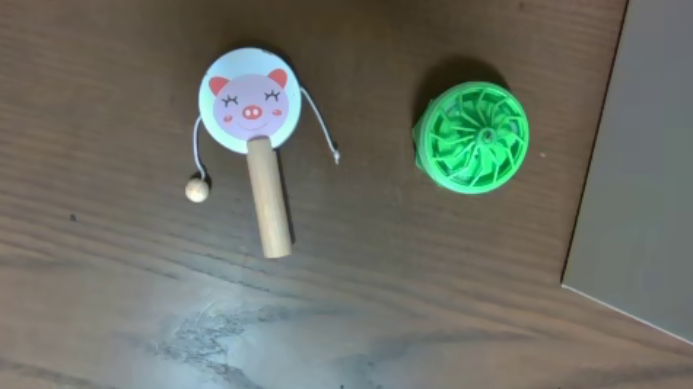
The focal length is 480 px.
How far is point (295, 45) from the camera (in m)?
0.234
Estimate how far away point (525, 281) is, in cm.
26.0
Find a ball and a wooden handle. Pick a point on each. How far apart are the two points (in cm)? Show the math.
Ball: pixel (473, 134), depth ≈ 21.6 cm
Wooden handle: pixel (270, 200), depth ≈ 23.4 cm
Gap across the image ≈ 9.8 cm
Depth gap = 23.4 − 21.6 = 1.8 cm
Distance = √(gap across the image² + depth gap²) = √(9.8² + 1.8²) = 10.0 cm
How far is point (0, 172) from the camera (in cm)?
24.2
